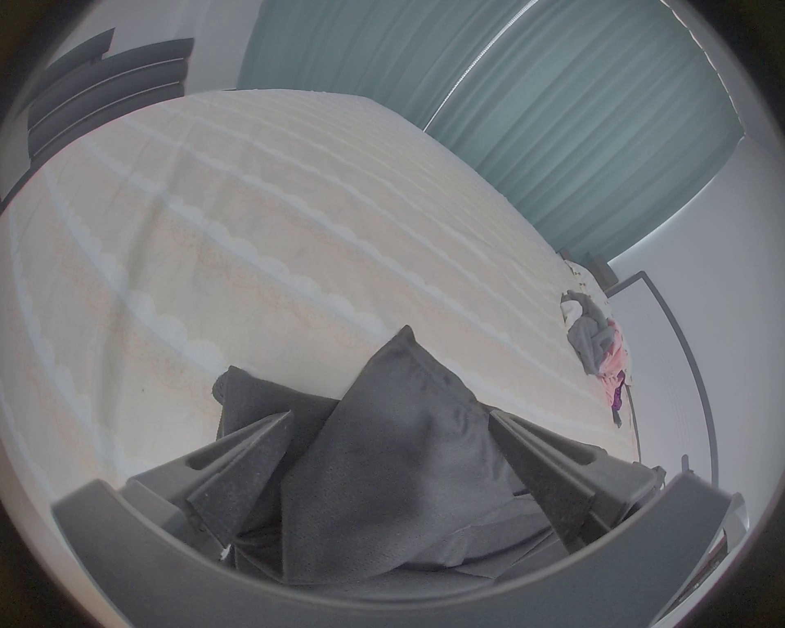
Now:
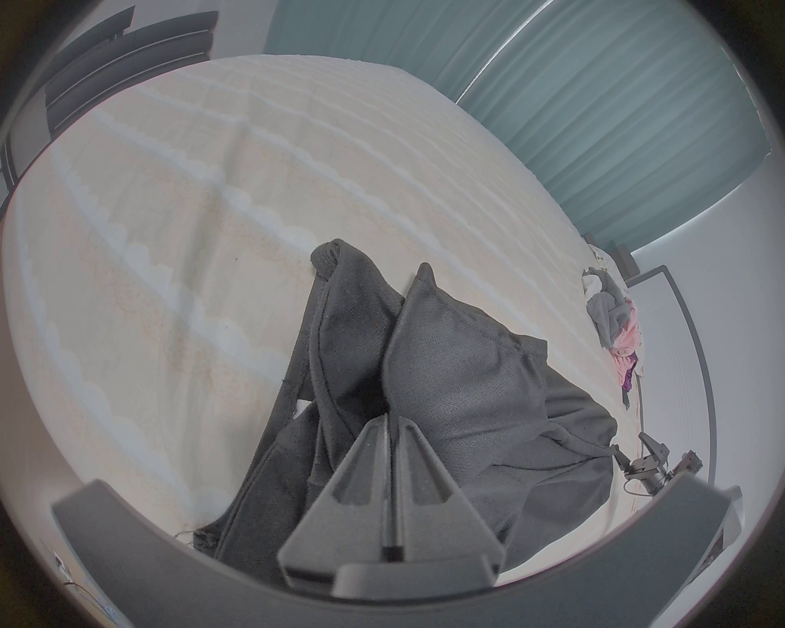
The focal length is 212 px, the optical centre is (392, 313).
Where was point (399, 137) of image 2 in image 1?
[347, 183]
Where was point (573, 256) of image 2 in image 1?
[549, 282]
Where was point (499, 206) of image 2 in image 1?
[465, 248]
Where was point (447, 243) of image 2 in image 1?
[394, 319]
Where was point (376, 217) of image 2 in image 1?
[299, 306]
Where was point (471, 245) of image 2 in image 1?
[426, 313]
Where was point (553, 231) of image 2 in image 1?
[527, 259]
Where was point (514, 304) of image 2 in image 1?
[481, 374]
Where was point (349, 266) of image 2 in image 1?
[250, 402]
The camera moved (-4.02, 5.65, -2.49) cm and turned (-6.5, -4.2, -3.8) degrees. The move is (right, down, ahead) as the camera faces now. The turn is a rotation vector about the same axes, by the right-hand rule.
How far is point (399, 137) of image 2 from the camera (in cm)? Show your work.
In image 1: (347, 183)
Lens distortion: too large to triangulate
Depth ≈ 25.7 cm
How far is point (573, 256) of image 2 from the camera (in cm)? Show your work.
In image 1: (549, 282)
Lens distortion: too large to triangulate
Depth ≈ 54.3 cm
